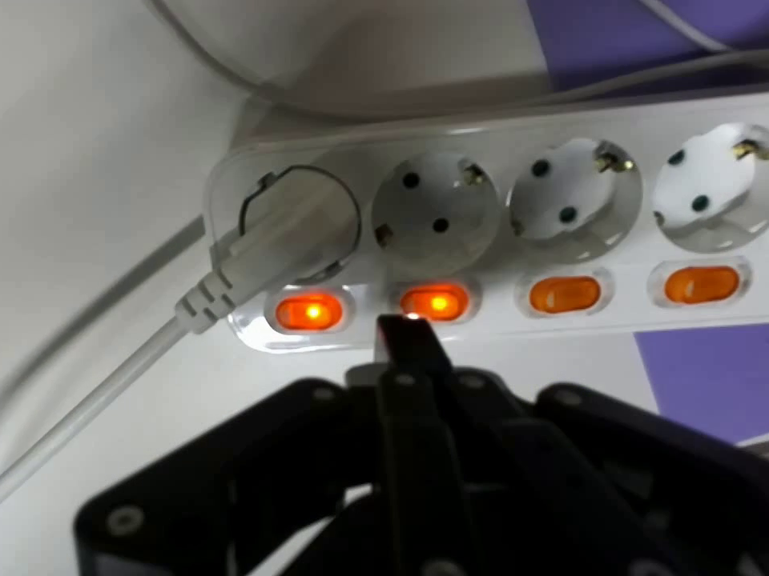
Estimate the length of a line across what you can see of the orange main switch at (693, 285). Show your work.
Physical span ~ 2.3 cm
Edge pixels: (664, 287), (739, 283)
Span in pixels = sqrt((739 - 664)**2 + (287 - 283)**2) = 75 px
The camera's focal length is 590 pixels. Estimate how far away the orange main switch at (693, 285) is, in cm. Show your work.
Distance = focal length * physical span / span in pixels = 590 * 2.3 / 75 = 18.1 cm
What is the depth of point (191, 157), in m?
0.223
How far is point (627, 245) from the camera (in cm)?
18.5
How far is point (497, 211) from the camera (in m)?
0.183
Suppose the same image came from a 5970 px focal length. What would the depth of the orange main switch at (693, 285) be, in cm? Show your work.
Distance = focal length * physical span / span in pixels = 5970 * 2.3 / 75 = 183.1 cm
